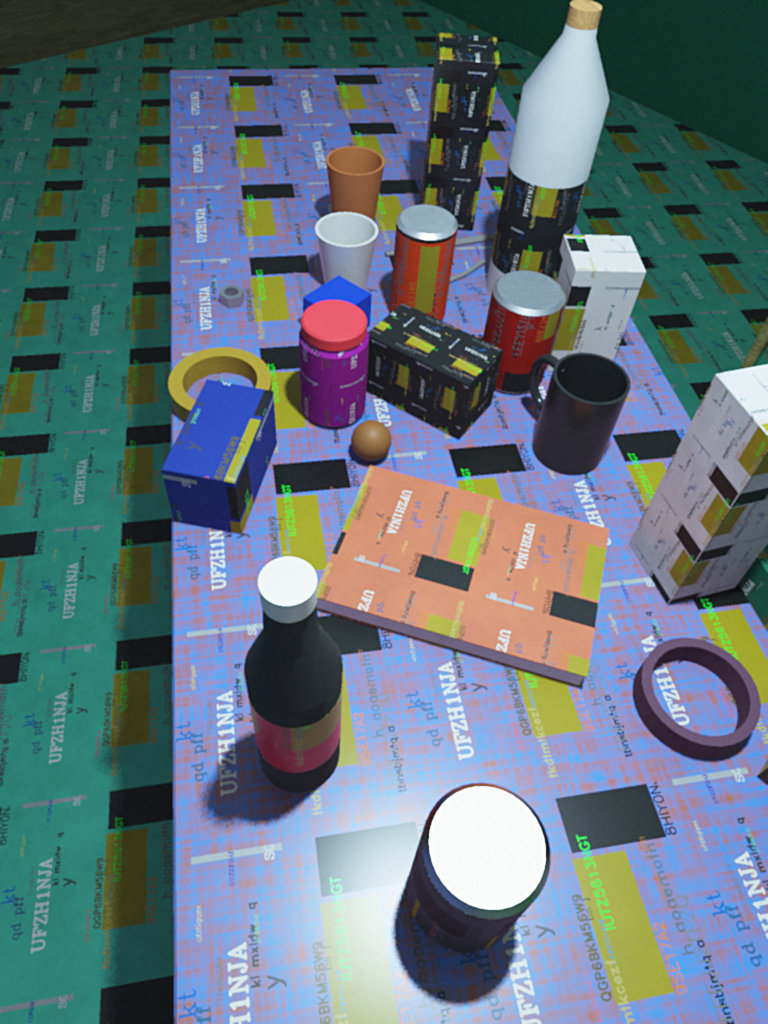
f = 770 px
**Is the mug at (572,419) nearer the camera than the cup at (355,186), or is it the reverse?**
mug

**The bottle at (552,149) and the point at (77,524): which one is nearer to the camera?**
bottle at (552,149)

**What is the depth value of the point at (486,215) (inches)? Number only.**
42.0

